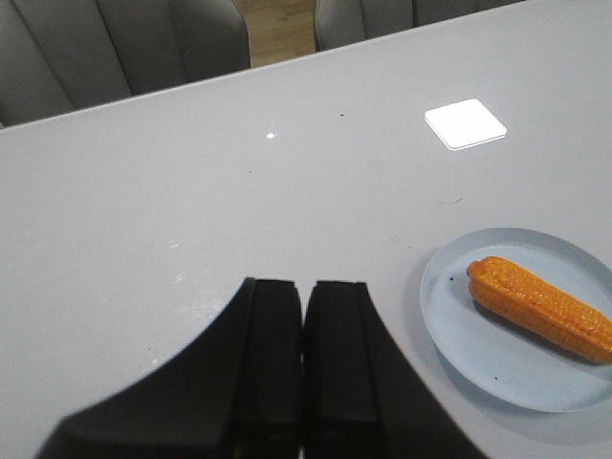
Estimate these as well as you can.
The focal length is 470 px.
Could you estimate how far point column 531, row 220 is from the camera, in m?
0.513 m
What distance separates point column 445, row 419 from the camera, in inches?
2.8 in
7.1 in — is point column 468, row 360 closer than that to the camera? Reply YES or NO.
NO
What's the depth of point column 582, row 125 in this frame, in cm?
61.2 cm
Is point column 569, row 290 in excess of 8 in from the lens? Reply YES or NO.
YES
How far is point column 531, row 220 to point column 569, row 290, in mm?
92 mm
